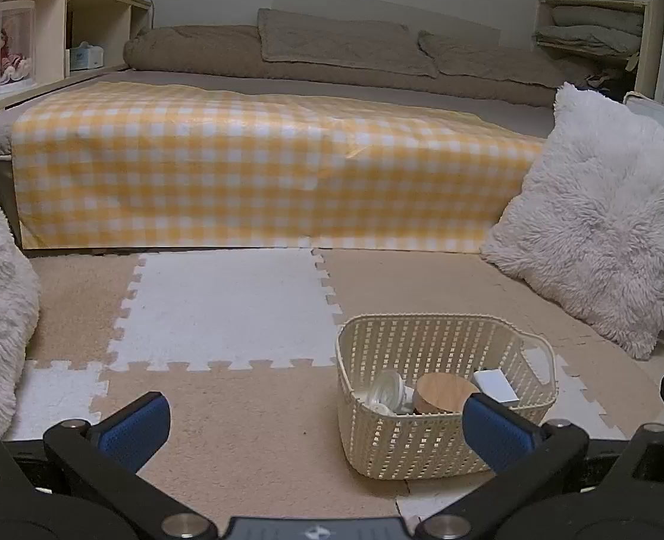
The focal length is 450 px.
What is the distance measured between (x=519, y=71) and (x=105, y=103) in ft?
6.22

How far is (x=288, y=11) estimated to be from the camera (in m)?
1.80

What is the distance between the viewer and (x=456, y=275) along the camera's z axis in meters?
0.73

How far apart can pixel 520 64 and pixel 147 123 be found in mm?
1941

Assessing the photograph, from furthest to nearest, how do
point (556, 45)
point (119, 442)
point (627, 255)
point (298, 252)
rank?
point (556, 45) → point (298, 252) → point (627, 255) → point (119, 442)

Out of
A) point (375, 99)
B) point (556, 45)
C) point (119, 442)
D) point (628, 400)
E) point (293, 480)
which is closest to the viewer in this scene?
point (119, 442)

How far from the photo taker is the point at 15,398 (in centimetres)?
34.5

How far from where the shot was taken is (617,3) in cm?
140.3

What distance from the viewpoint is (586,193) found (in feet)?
2.02

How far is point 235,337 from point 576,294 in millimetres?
519

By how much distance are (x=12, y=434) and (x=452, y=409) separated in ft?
1.41

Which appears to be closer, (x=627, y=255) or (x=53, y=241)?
(x=627, y=255)

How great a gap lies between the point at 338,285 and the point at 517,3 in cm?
220.3

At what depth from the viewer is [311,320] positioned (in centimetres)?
57.7

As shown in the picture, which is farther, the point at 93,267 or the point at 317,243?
the point at 317,243

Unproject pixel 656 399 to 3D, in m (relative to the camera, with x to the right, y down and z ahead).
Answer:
(0.460, 0.174, 0.481)

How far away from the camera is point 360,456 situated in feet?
1.13

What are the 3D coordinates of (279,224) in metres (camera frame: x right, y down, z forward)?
(-0.086, -0.076, 0.726)

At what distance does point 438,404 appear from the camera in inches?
15.07

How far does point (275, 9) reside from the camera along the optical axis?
5.872 ft

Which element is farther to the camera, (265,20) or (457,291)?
(265,20)

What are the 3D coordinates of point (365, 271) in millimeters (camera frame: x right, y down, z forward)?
(54, 3, 710)

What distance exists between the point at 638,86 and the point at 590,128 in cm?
128.0
